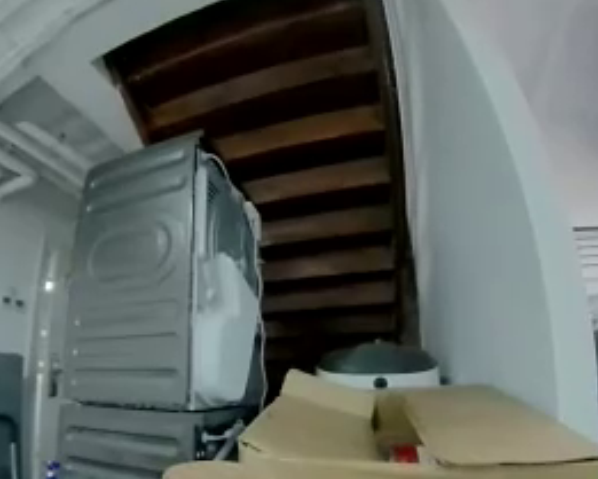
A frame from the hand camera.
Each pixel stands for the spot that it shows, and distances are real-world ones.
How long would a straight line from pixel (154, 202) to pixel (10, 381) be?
roughly 1.76 m
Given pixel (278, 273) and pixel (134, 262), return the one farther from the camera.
pixel (278, 273)
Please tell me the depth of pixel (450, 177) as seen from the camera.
roughly 1.35 m
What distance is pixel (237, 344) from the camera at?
roughly 0.99 m
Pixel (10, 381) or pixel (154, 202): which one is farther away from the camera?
pixel (10, 381)
